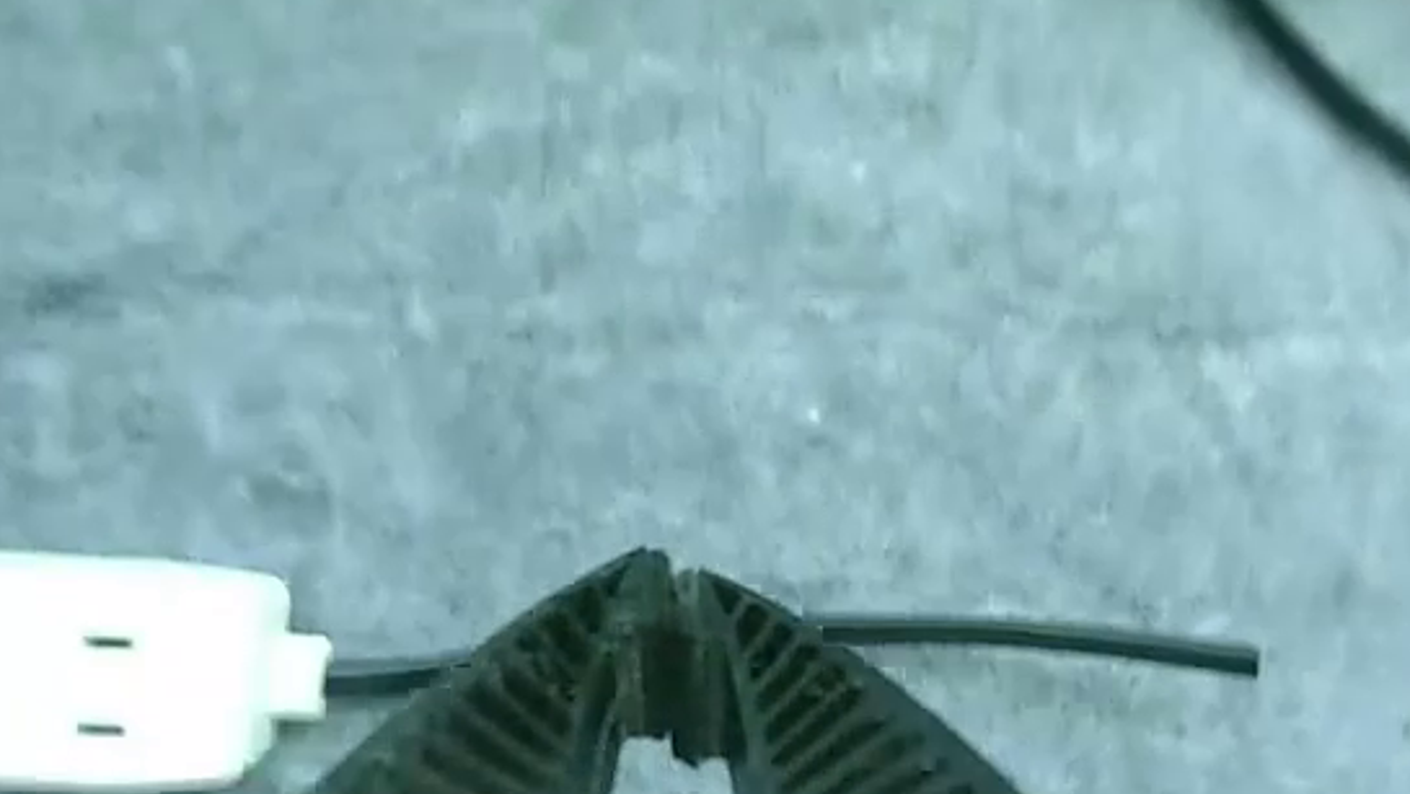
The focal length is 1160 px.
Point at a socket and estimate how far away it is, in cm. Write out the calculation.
Position in the image: (91, 668)
Edges: (113, 791), (122, 558)
Span in pixels = √((122 − 113)² + (791 − 558)²) = 233 px
Physical span ≈ 3.3 cm
Depth = focal length × physical span ÷ span in pixels = 1160 × 3.3 ÷ 233 = 16.4 cm
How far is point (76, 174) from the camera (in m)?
0.19
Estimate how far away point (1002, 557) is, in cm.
18.3
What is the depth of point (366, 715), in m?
0.18
